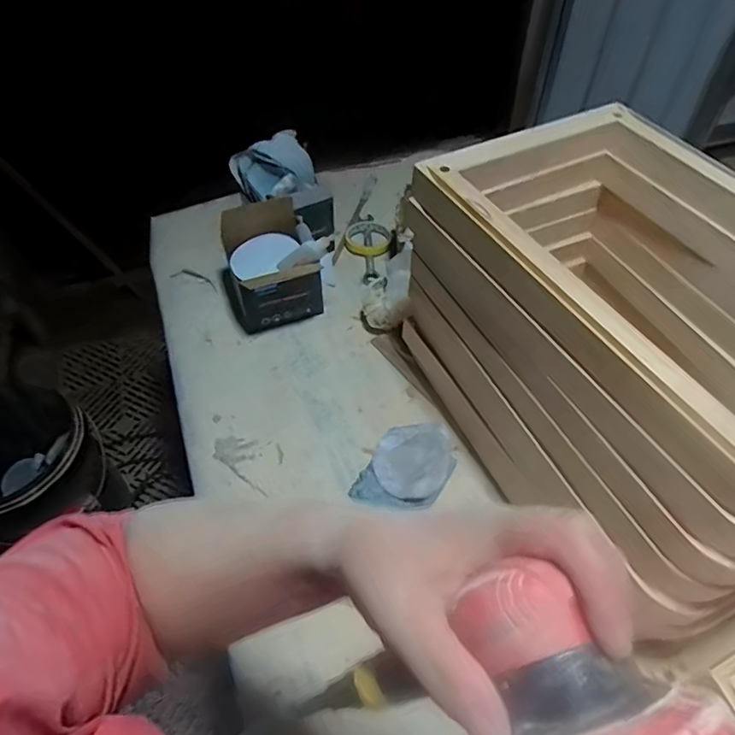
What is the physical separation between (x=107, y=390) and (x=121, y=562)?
1713 mm

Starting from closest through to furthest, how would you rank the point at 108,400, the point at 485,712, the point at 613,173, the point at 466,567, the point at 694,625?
the point at 485,712 < the point at 466,567 < the point at 694,625 < the point at 613,173 < the point at 108,400

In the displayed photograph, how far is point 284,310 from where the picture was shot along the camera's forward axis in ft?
2.95

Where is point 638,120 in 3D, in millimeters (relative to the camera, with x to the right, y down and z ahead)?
(361, -328, 709)

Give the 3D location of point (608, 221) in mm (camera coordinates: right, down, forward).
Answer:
(350, -211, 774)

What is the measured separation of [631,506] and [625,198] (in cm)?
41.5

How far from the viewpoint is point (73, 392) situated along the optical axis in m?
1.84

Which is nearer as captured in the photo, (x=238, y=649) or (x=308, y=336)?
(x=238, y=649)

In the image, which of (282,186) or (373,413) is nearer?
(373,413)

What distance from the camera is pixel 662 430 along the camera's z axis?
23.47 inches

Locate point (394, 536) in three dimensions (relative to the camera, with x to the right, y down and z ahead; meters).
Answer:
(0.012, 0.074, 0.235)

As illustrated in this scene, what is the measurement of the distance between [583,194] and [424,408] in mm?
376

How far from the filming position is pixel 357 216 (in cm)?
110.6

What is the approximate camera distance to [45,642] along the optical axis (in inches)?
9.76

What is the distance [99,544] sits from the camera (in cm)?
31.9

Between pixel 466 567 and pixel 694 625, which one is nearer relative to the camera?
pixel 466 567

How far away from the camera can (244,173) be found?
2.994 feet

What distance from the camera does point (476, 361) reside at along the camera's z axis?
75.2cm

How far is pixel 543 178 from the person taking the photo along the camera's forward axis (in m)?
0.69

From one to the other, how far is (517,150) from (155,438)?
1417mm

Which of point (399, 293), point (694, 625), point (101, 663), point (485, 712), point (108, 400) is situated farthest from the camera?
point (108, 400)

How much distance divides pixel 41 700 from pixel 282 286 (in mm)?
670

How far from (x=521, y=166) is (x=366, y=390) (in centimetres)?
38.2
